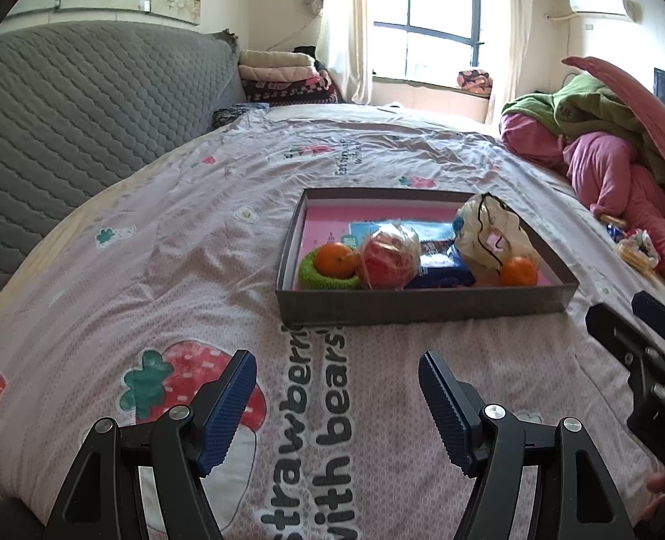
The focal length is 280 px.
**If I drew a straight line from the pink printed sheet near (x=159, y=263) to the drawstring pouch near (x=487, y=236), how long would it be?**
36.0 centimeters

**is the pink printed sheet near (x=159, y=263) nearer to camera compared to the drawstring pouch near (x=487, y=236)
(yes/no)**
no

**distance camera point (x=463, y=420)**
6.8 centimeters

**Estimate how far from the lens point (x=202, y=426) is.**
6.5 centimeters

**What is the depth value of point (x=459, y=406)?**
7.4 centimeters

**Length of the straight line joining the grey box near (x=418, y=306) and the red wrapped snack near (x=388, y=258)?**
5.0 centimeters

